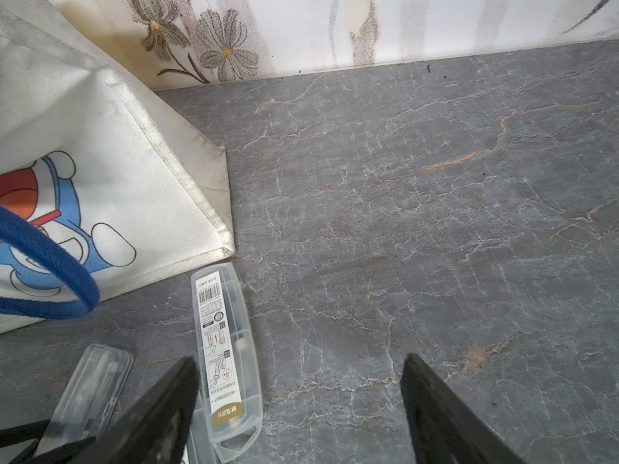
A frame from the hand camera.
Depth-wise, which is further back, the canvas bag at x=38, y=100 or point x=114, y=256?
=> point x=114, y=256
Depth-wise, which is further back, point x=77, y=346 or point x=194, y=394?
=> point x=77, y=346
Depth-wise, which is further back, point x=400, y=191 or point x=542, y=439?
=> point x=400, y=191
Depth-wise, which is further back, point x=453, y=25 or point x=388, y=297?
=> point x=453, y=25
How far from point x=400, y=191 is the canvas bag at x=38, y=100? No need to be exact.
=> 28 centimeters
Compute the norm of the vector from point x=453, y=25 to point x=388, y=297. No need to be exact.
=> 36 centimeters
